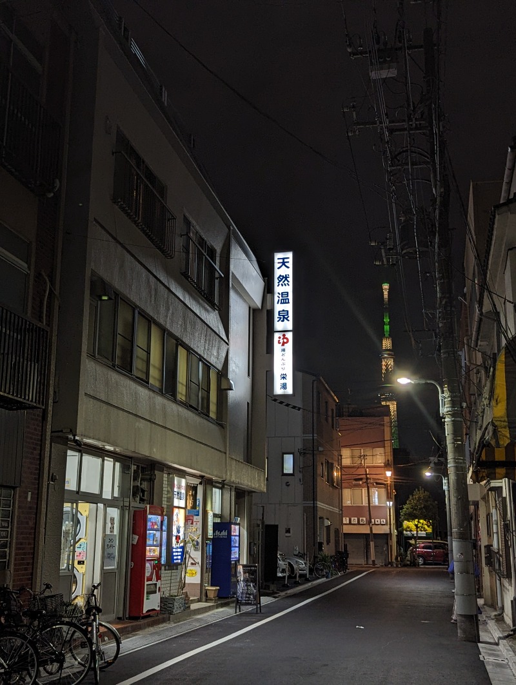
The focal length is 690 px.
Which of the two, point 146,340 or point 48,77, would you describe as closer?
point 48,77

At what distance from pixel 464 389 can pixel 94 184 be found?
24.0 metres

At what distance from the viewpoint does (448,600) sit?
2306 cm

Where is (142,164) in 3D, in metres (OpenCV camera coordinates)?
(-2.82, -4.34, 16.91)

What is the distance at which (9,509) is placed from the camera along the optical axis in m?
11.5

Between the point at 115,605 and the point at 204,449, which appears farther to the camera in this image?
the point at 204,449

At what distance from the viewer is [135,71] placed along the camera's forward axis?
661 inches

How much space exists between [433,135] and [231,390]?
12.3 meters

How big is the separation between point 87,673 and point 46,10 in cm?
1235

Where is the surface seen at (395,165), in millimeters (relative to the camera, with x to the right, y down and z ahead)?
(3131, -4045, 15867)

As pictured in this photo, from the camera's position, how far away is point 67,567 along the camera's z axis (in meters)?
13.4

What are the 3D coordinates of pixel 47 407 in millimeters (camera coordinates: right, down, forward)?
(-3804, 1171, 12547)

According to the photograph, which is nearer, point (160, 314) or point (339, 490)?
point (160, 314)

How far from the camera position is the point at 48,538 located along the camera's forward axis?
12406mm

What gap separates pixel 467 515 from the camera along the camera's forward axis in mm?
14867

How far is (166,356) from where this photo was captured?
60.1 feet

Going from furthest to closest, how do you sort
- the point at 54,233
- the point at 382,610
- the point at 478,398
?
the point at 478,398, the point at 382,610, the point at 54,233

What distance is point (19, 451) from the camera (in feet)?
37.9

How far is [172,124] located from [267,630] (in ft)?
45.5

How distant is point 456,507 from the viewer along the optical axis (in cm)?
1473

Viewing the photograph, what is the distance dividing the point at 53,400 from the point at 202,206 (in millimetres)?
10093

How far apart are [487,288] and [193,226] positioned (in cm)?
1063

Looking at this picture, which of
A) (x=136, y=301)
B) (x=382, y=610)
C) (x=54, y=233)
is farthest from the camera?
(x=382, y=610)
